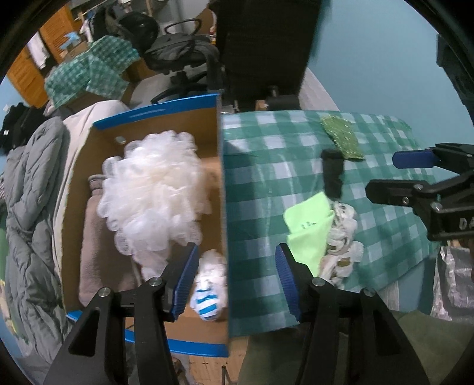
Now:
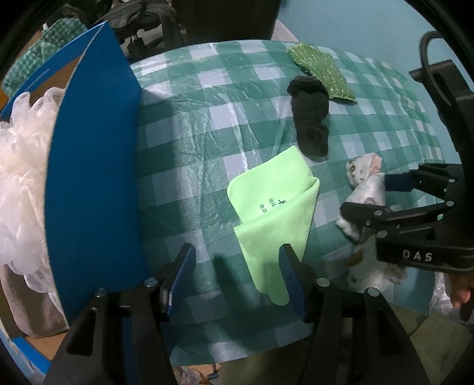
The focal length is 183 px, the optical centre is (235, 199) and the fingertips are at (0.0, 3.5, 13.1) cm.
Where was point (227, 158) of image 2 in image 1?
[284, 197]
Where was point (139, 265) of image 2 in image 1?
[226, 256]
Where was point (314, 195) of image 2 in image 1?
[331, 220]
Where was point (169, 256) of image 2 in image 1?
[246, 252]
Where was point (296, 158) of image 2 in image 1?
[322, 198]
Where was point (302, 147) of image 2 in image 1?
[326, 192]
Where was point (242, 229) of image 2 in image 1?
[290, 237]
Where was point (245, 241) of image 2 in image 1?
[292, 245]
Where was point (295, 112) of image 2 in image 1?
[323, 170]
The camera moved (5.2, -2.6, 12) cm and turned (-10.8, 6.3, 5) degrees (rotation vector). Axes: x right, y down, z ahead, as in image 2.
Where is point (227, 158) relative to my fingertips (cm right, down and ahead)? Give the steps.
Match in image 1: (284, 197)
Lens distortion: small
With the camera's turn undone = (284, 197) rotated by (10.8, -6.3, -5) degrees = (262, 159)
Disparity in x = 262 - 227 = 35 px
Pixels from centre = 262 - 235 = 27 px
Depth = (focal length · move right - pixels from centre · move ahead) / disparity = (183 · 5.2 - 27 · 12) / 35 = (951.6 - 324) / 35 = 627.6 / 35 = 17.9 cm
Right of the camera = (x - centre x) · depth / focal length = (227 - 235) · 17.9 / 183 = -0.8 cm
Down from the camera = (y - centre y) · depth / focal length = (158 - 199) · 17.9 / 183 = -4.0 cm
From the fingertips = (right, down, depth) - fingertips = (-0.8, -4.0, 17.9) - (0.0, 3.5, 13.1) = (-0.8, -7.5, 4.8) cm
Between the fingers? no
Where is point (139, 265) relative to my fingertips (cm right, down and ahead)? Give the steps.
Match in image 1: (226, 256)
Lens distortion: too large to triangulate
Estimated depth ≈ 13.6 cm
Right of the camera ≈ -8.4 cm
Down from the camera ≈ 5.7 cm
From the fingertips = (right, down, depth) - fingertips = (-8.4, 5.7, 13.6) - (0.0, 3.5, 13.1) = (-8.4, 2.2, 0.5) cm
Between the fingers? no
